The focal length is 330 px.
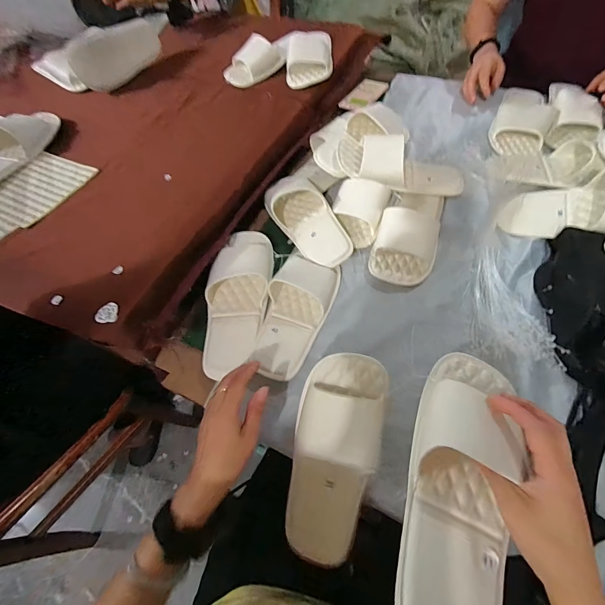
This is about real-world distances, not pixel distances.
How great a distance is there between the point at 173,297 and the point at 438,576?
0.423 meters

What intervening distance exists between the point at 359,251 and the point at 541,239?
313 millimetres

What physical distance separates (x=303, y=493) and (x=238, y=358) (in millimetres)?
194

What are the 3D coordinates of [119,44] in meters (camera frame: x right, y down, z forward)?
(-0.407, -0.578, 0.720)

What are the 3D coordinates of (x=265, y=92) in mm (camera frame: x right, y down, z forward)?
(-79, -452, 690)

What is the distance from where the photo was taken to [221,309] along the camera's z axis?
537 millimetres

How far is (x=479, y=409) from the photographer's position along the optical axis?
12.18 inches

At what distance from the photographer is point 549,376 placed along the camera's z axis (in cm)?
44.5

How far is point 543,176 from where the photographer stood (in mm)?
613

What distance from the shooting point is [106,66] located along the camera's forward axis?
715mm

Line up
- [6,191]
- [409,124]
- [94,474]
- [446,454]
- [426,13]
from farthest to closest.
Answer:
[426,13] > [94,474] > [409,124] > [6,191] > [446,454]

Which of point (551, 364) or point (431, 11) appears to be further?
point (431, 11)

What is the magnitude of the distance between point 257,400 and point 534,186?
621 mm

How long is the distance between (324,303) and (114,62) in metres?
0.731

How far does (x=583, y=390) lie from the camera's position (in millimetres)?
431

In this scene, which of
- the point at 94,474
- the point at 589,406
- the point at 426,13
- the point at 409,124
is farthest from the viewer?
the point at 426,13

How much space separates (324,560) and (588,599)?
0.835 feet

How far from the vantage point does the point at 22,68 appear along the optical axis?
85.2cm

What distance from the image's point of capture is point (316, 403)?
40.4 cm

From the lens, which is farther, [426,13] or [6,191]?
[426,13]

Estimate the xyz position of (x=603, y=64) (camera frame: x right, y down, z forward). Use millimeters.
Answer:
(745, -589, 777)

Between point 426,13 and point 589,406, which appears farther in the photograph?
point 426,13

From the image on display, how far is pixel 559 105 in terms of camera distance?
2.259 ft
